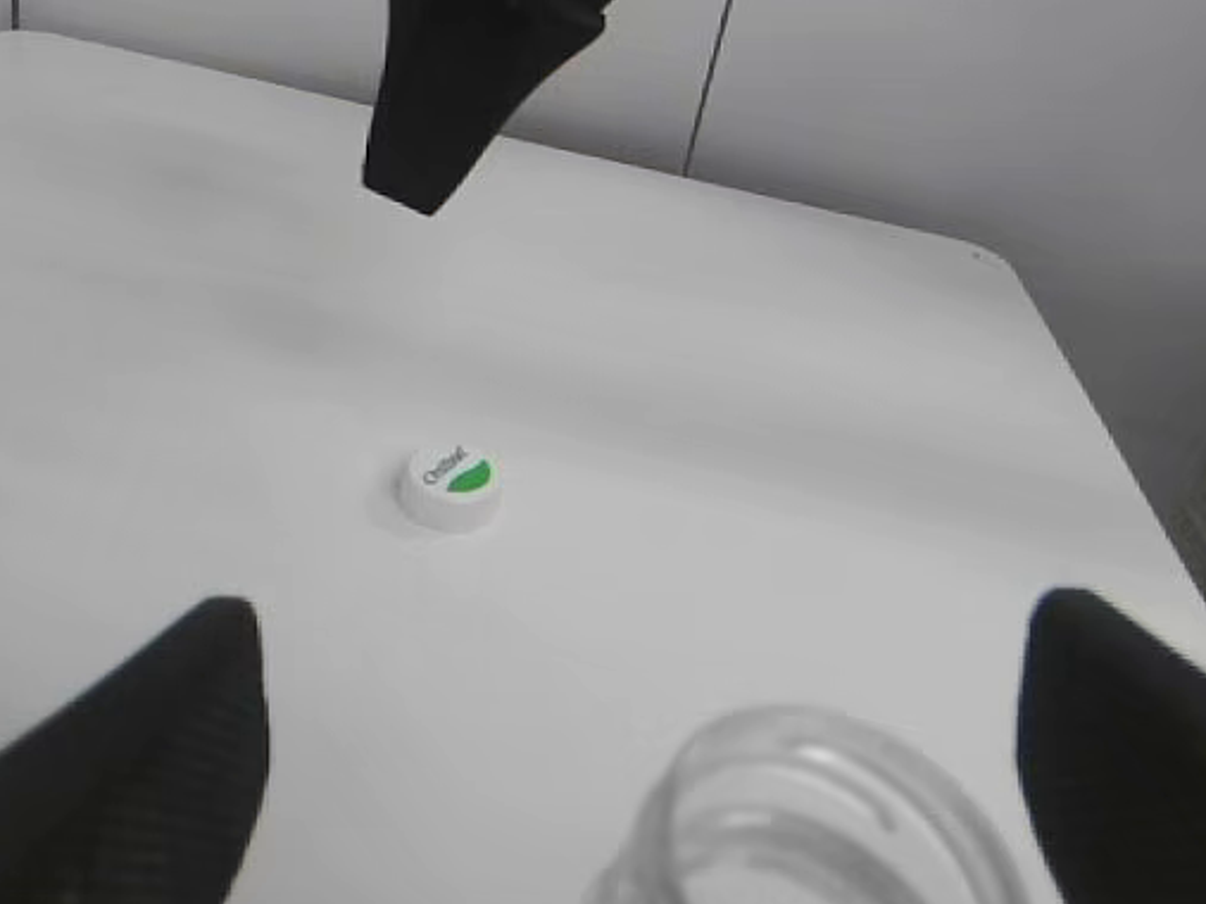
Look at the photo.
Query: When the bottle is moved to the white cap at <453, 481>, does it go right or left in the photo?
Result: left
Query: Considering the gripper fingers open to 10 mm, is the white cap at <453, 481> narrow enough to fit between them? Write 1 for yes and 0 for no.
Result: 0
Query: To put the white cap at <453, 481> at the bottle, which way in the frame must it move? Answer with up or down.
Result: down
